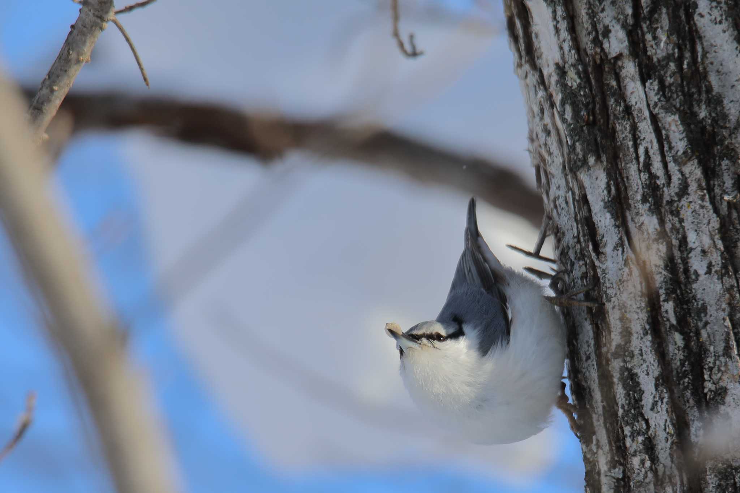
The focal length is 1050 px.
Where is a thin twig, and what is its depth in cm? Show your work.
Position in the image: (132, 47)
Opposite edges: (115, 15), (148, 86)
Size in the image = sqrt((148 - 115)**2 + (86 - 15)**2) = 78 px
Real size ~ 3.0 cm
Distance = focal length * real size / size in the image = 1050 * 3.0 / 78 = 40.4 cm
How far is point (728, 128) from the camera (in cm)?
38.9
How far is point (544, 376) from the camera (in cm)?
48.5
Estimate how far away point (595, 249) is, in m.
0.441
